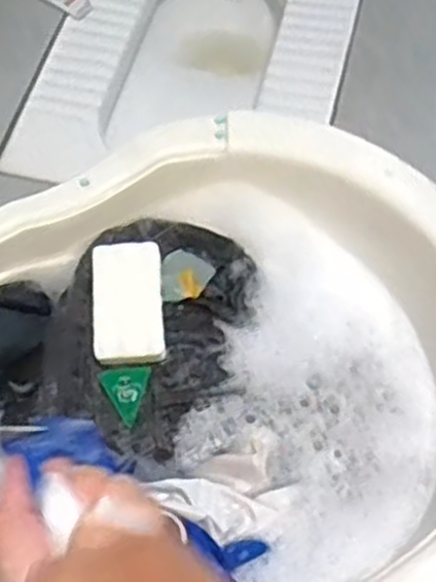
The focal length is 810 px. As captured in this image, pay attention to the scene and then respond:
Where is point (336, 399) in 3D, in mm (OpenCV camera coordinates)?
(114, 105, 789)

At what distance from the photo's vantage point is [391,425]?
76.9 cm

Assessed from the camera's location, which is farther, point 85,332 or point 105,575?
point 85,332

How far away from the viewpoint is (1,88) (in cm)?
117.2

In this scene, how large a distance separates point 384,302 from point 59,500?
50.8 cm

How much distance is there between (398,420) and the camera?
770mm

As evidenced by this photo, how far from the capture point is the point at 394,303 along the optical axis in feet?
2.71

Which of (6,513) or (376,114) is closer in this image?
(6,513)

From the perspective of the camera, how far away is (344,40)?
1227 millimetres

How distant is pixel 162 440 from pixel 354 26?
77.0cm

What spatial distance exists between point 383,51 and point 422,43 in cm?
6.9

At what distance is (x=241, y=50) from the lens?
4.588ft

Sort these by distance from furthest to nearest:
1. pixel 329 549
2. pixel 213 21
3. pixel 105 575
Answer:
1. pixel 213 21
2. pixel 329 549
3. pixel 105 575

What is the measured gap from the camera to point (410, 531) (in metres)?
0.72

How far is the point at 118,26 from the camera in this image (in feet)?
4.07

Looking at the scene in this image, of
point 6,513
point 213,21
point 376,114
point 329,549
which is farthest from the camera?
point 213,21

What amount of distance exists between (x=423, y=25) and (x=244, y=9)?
30.1cm

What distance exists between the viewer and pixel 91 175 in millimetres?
835

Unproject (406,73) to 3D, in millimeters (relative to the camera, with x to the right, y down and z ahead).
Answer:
(274, -317, 1196)

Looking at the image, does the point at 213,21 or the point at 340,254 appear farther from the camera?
the point at 213,21

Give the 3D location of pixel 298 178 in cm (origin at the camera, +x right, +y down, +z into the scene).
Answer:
(8.2, -11.5, 83.0)

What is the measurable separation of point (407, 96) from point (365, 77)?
0.216 feet

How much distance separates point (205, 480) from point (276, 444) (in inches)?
3.00
